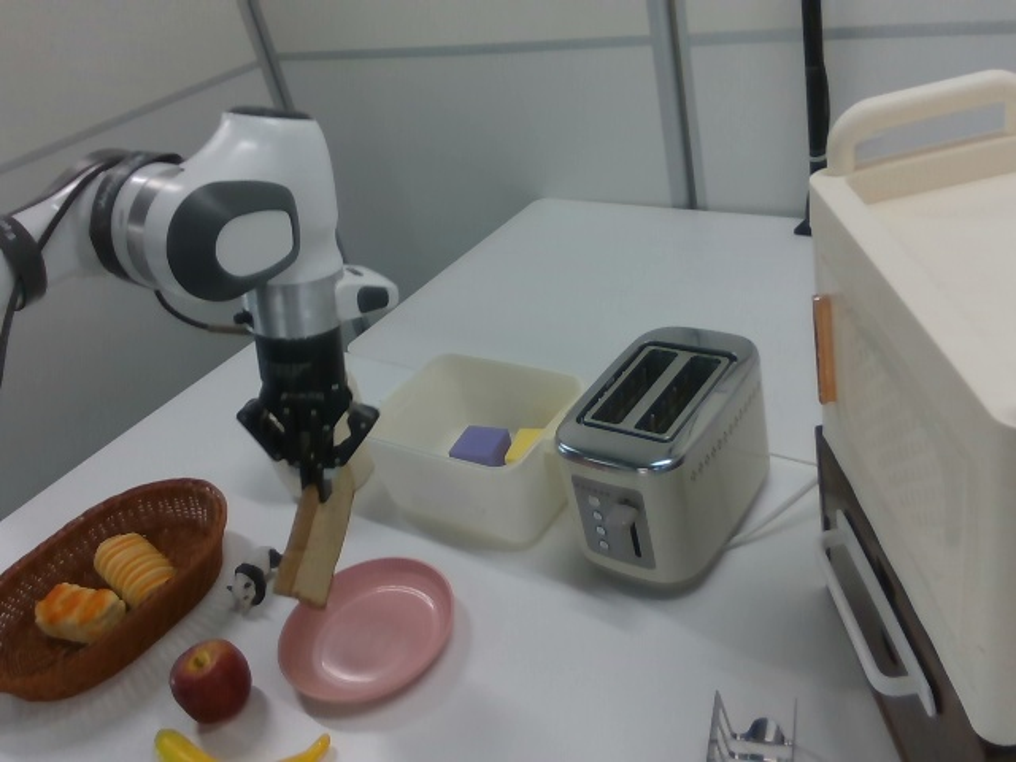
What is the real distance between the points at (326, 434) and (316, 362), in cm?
9.1
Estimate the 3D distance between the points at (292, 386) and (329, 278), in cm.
10.1
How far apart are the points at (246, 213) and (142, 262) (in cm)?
8.7
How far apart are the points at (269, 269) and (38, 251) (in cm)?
16.6
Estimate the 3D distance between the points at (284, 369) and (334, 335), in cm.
5.1
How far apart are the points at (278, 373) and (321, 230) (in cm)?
13.2
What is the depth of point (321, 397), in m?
0.863
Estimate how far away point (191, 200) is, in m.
0.687
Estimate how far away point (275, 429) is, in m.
0.904
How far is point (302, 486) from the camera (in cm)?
91.5
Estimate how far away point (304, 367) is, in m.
0.827
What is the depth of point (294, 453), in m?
0.894
